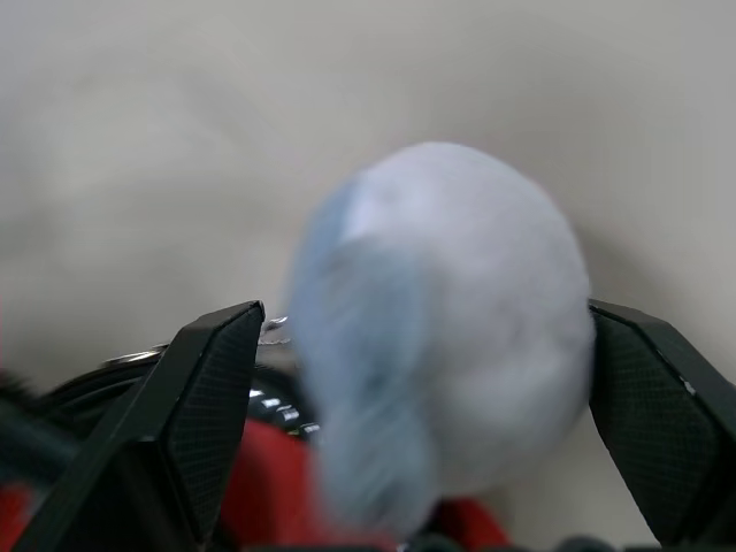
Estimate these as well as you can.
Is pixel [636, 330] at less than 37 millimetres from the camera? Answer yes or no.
No.

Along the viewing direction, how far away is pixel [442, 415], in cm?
Around 7.8 centimetres.

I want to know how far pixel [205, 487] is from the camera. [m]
Around 0.070 metres.

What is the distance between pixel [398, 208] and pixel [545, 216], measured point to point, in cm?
Around 3.0 centimetres.

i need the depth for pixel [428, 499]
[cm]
Around 6.5 centimetres.

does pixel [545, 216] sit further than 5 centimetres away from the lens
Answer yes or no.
Yes.

